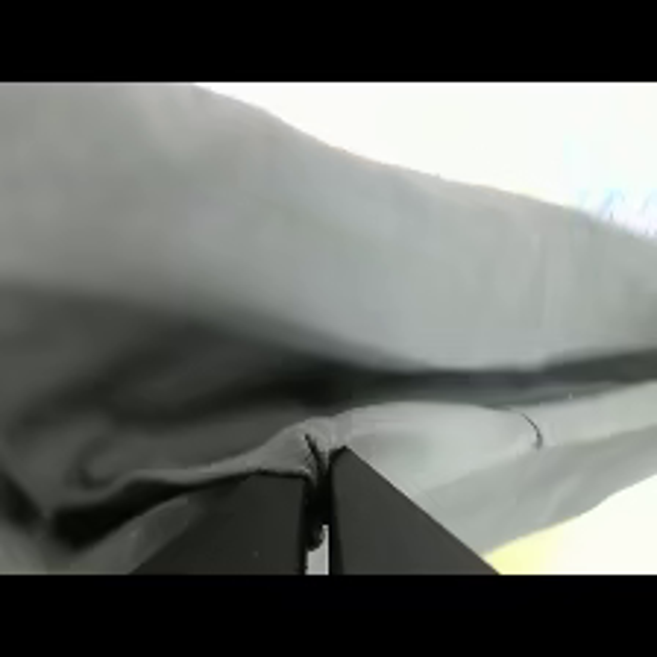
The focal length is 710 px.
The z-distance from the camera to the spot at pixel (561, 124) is 0.40 m.
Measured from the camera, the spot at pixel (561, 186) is 0.42 m away.
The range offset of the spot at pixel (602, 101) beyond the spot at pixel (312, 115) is 0.14 m.
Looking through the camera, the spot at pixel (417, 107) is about 0.32 m away.
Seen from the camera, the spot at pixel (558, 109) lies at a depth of 0.40 m.
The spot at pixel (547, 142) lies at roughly 0.40 m from the camera.
